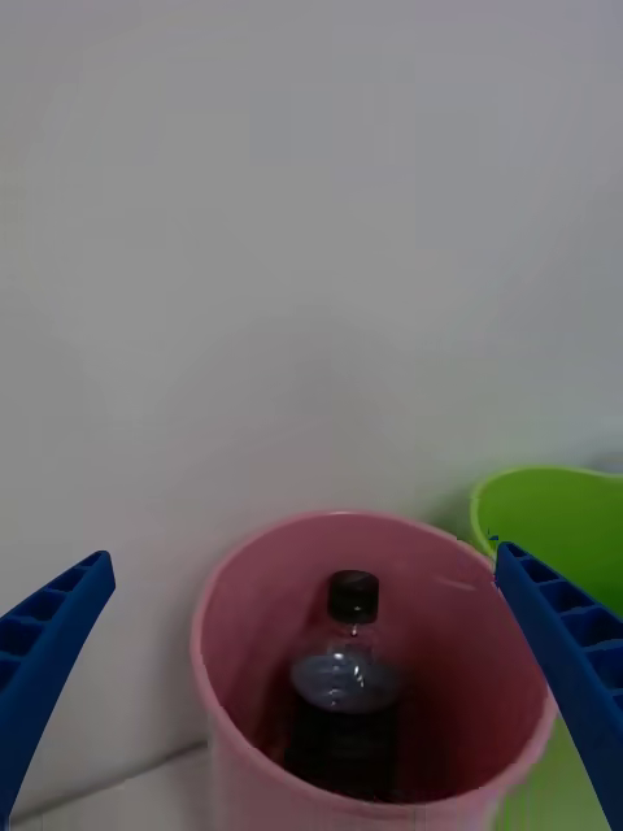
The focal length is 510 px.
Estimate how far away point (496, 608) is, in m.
0.27
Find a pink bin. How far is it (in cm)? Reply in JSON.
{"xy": [479, 708], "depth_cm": 27.6}
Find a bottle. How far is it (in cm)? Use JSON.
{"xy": [344, 722], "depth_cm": 27.7}
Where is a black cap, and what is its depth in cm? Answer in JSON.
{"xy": [347, 595], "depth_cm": 29.6}
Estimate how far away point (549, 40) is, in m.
0.25
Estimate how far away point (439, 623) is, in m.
0.30
